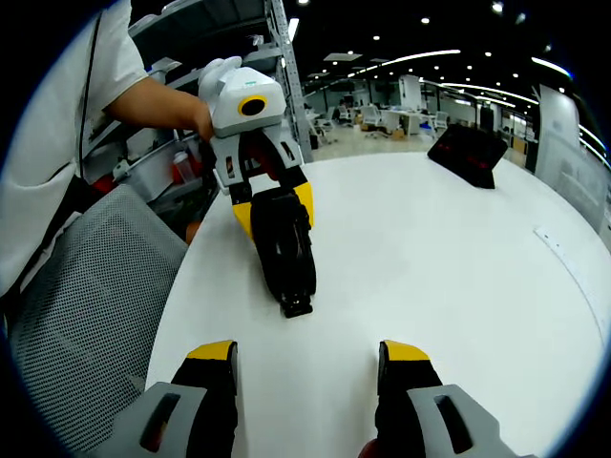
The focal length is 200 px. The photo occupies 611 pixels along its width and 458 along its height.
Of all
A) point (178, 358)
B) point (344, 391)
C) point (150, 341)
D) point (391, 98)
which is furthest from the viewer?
point (391, 98)

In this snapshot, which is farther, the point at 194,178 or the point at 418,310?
the point at 194,178

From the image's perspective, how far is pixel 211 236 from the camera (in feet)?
1.021

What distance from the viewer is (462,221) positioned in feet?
0.754

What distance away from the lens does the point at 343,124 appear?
479.0 centimetres

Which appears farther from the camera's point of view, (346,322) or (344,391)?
(346,322)

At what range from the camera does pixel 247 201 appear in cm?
20.0

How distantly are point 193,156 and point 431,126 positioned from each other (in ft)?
16.212

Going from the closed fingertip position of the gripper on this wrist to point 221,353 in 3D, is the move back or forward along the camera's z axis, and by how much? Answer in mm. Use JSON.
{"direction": "back", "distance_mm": 40}

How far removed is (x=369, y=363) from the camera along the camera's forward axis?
0.126 meters

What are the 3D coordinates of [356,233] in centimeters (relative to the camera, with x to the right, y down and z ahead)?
(6.1, -1.2, 25.2)

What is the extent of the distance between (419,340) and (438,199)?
25.4cm

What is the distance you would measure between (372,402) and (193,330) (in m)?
0.176

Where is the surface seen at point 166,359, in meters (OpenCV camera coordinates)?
(-0.142, 0.117, 0.140)

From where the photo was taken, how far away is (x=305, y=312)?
0.170m

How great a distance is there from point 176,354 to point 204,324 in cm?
4.7

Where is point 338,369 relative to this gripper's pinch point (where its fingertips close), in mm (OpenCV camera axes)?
(18, 32, 1)

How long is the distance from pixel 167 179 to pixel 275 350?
1.320 m

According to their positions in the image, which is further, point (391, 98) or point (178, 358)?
point (391, 98)

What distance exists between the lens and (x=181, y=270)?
0.250m

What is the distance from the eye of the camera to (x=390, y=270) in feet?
0.636

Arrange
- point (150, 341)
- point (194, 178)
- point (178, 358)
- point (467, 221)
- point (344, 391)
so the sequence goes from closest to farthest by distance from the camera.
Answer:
point (344, 391) < point (178, 358) < point (150, 341) < point (467, 221) < point (194, 178)

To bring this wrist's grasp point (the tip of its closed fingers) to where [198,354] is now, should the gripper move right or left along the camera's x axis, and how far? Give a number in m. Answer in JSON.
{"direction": "left", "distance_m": 0.060}

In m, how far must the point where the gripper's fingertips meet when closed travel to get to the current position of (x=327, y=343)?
0.030

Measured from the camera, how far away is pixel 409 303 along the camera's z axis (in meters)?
0.159

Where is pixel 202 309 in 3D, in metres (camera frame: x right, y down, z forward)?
(-0.115, 0.073, 0.190)

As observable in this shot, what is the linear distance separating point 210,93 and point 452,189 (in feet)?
1.365
